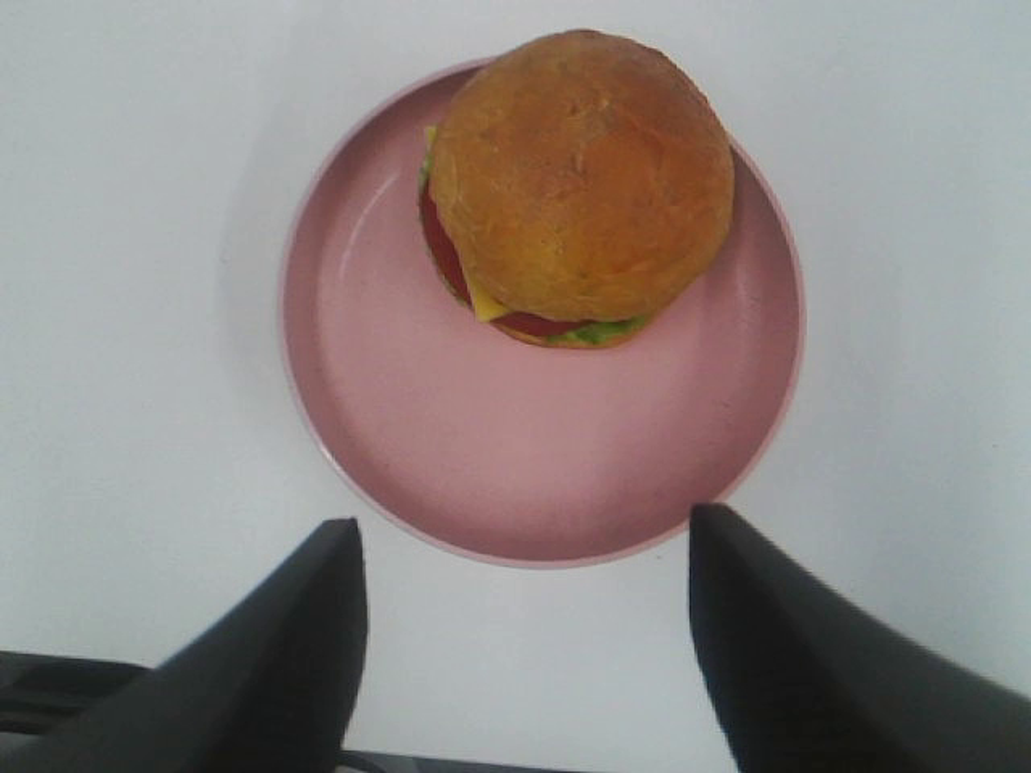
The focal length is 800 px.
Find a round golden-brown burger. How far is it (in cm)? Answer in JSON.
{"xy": [579, 181], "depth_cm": 25.1}
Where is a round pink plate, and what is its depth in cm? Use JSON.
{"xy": [532, 467], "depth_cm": 33.4}
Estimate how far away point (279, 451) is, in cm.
33.7
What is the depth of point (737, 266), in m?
0.34
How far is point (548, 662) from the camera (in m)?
0.33
